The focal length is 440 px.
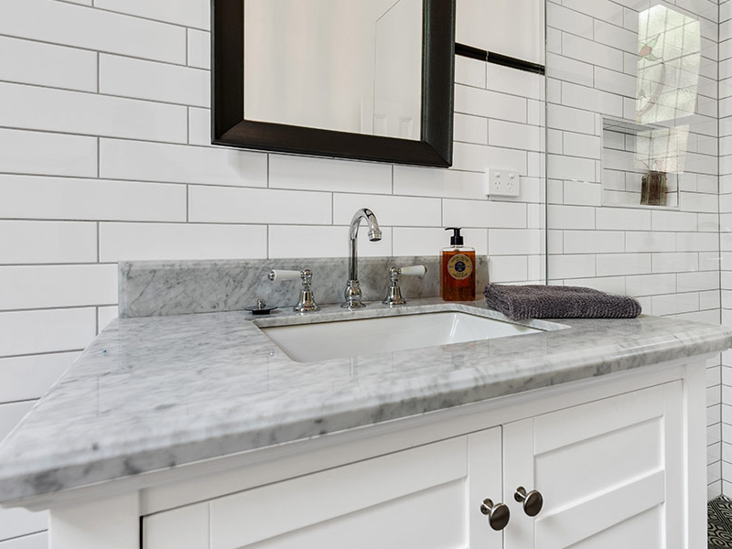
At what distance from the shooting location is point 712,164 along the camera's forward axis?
5.03ft

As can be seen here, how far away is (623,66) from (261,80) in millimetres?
1172

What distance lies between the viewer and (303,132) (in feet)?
3.42

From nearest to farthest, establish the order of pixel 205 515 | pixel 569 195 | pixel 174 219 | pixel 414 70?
pixel 205 515 < pixel 174 219 < pixel 414 70 < pixel 569 195

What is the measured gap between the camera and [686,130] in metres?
1.47

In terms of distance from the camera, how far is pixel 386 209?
1174 millimetres

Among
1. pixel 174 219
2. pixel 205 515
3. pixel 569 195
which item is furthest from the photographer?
pixel 569 195

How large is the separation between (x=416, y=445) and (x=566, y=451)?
0.26m

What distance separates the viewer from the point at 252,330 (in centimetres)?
72

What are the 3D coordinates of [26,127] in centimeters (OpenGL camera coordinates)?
(-63, 27, -84)

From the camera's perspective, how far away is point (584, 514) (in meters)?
0.63

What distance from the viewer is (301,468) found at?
0.44 meters

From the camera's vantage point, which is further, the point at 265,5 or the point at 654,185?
the point at 654,185

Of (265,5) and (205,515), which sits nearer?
(205,515)

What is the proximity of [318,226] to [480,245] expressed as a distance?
0.51m

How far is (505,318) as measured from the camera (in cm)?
87

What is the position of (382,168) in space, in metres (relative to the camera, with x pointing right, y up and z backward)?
(0.04, 0.28, -1.17)

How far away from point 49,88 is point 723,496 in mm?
2397

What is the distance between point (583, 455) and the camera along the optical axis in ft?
2.08

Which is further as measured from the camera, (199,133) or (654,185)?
(654,185)

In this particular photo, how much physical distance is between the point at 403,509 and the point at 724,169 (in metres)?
1.73

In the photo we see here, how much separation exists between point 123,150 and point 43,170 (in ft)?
0.47

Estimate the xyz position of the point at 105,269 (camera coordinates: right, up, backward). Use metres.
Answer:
(-0.52, 0.01, -0.90)
